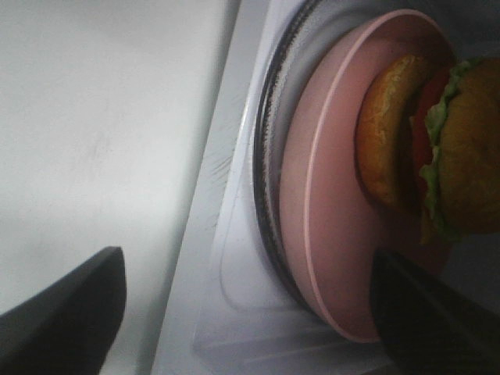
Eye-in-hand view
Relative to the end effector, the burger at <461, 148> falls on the right.
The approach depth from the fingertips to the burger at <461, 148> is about 11 centimetres.
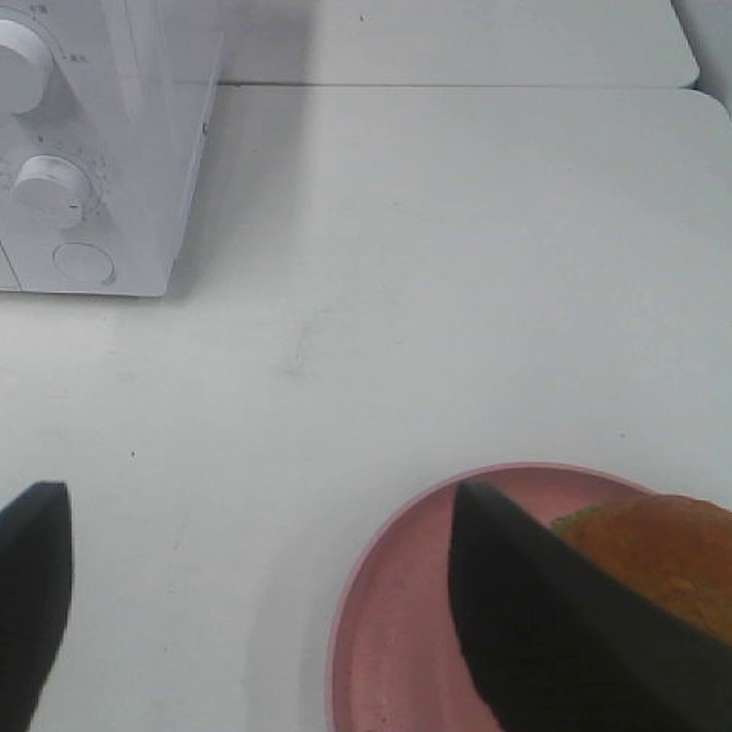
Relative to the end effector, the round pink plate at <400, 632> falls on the right.
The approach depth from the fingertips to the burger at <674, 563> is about 12 centimetres.
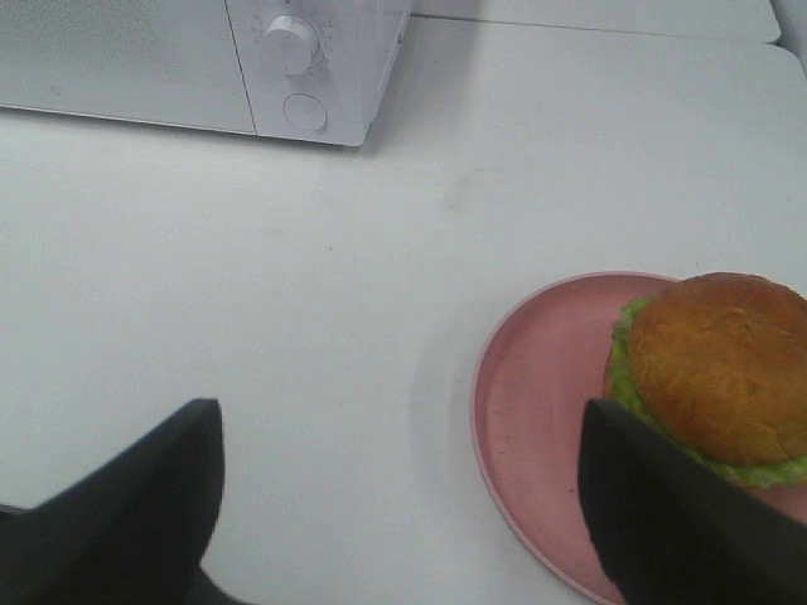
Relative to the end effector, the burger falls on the right.
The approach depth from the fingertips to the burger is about 12 centimetres.
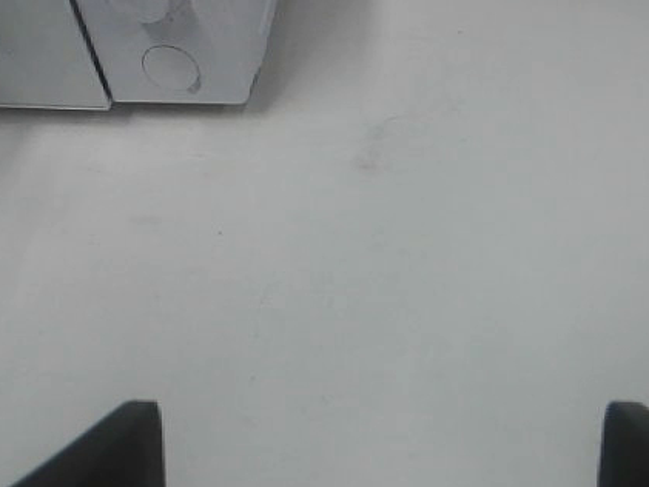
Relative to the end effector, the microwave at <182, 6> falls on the left.
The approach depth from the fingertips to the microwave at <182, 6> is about 38 centimetres.
